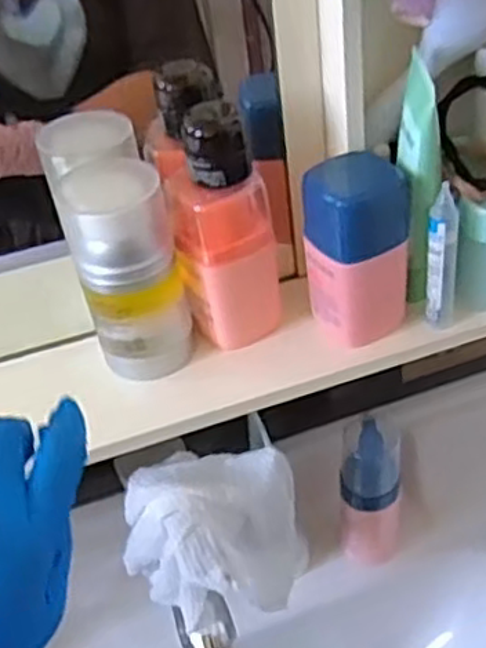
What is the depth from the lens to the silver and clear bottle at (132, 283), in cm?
47.6
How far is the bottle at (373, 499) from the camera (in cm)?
63.6
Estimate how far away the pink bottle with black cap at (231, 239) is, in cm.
48.5
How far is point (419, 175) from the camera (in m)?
0.465
